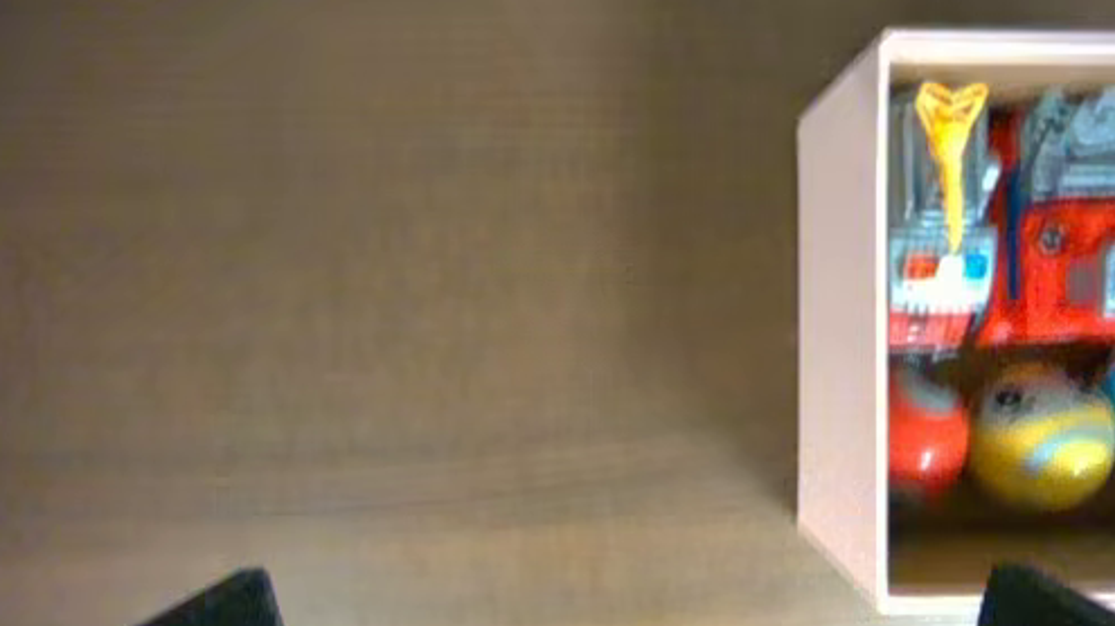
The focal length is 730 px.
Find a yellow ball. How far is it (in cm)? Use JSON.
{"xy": [1046, 426], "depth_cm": 28.9}
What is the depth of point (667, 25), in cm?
34.0
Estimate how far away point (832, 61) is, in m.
0.339
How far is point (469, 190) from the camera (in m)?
0.337
